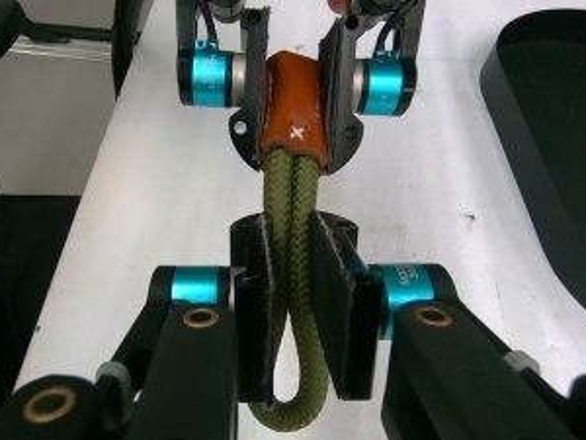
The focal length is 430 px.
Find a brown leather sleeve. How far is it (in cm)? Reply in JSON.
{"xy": [293, 130], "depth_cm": 10.3}
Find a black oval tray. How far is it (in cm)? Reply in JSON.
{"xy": [569, 81], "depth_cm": 35.2}
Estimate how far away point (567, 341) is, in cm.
23.1
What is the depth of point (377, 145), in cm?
31.3
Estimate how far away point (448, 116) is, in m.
0.331
